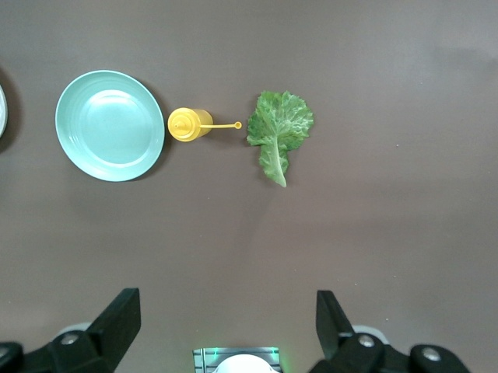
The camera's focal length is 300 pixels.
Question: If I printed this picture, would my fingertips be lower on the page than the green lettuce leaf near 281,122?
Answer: Yes.

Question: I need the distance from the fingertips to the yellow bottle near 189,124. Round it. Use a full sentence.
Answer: Right now, the yellow bottle near 189,124 is 30 cm from the gripper tips.

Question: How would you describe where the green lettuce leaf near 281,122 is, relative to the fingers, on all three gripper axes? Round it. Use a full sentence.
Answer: Getting the fingertips onto the green lettuce leaf near 281,122 requires moving 7 cm to the right, 13 cm up and 40 cm forward.

